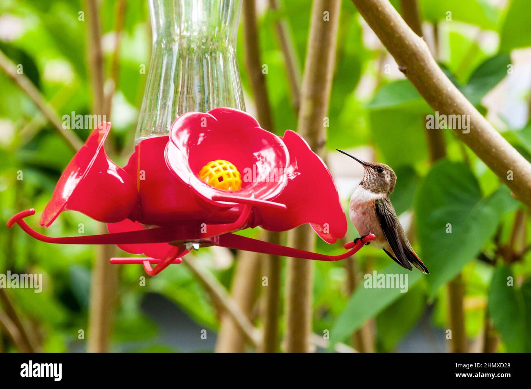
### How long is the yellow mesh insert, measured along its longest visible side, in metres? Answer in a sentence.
Along its longest axis, the yellow mesh insert measures 0.020 m.

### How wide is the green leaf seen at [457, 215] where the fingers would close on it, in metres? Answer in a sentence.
The physical width of the green leaf seen at [457, 215] comes out to 0.054 m.

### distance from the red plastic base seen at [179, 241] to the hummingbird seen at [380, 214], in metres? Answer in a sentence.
A straight line from the red plastic base seen at [179, 241] to the hummingbird seen at [380, 214] would be 0.118 m long.

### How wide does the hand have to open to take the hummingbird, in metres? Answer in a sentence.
Width-wise, the hummingbird comes in at 0.023 m.

